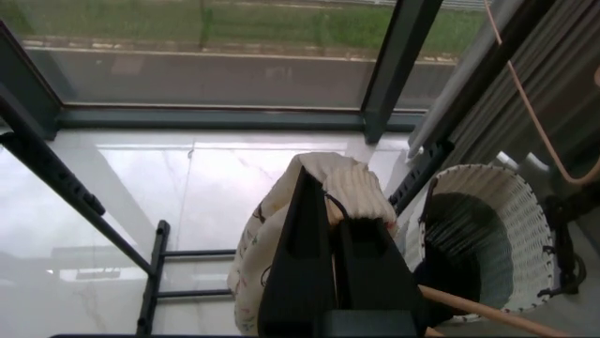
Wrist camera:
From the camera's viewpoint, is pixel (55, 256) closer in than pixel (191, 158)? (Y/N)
Y
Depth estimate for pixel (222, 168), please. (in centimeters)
135
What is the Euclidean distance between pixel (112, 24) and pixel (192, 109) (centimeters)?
45
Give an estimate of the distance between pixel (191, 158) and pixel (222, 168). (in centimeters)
15
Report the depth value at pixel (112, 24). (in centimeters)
113
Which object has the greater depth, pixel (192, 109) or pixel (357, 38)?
pixel (192, 109)
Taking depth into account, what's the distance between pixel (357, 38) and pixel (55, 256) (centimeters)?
140
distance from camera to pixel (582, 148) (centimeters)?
139
